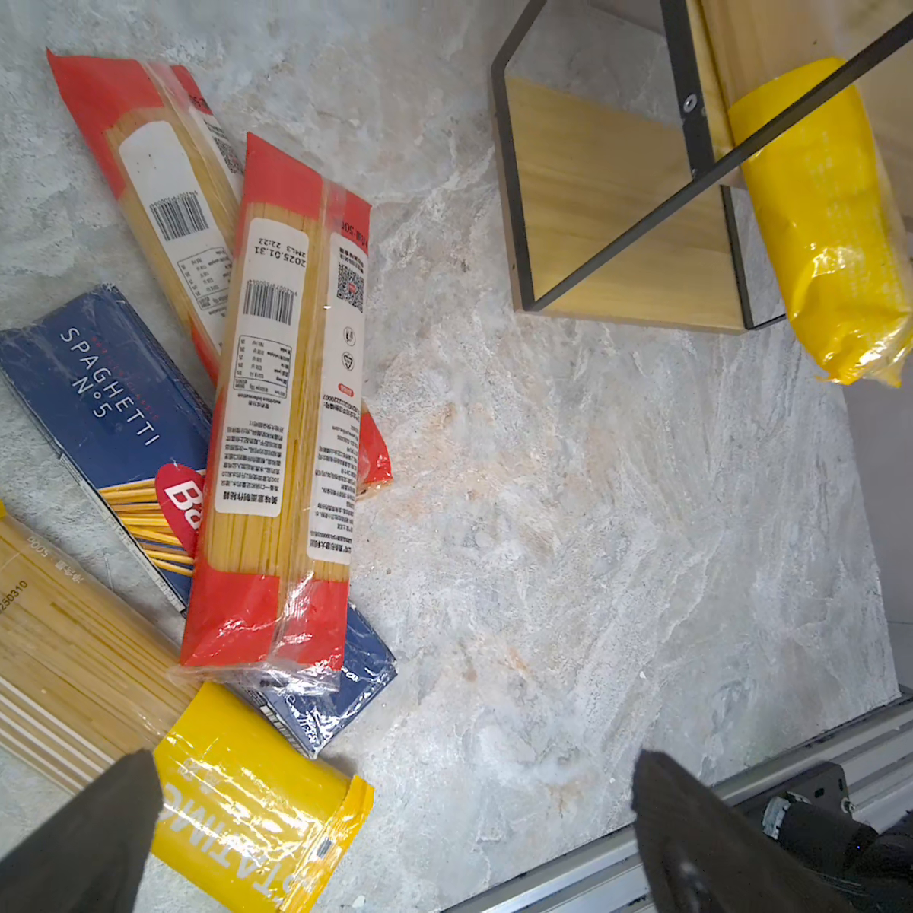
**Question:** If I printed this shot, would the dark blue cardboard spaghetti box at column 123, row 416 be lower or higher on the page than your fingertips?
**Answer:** higher

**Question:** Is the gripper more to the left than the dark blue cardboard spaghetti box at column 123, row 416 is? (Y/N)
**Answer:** N

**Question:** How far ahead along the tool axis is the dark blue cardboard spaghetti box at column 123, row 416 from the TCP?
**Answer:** 0.193 metres

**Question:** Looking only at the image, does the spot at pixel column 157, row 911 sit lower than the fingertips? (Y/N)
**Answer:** Y

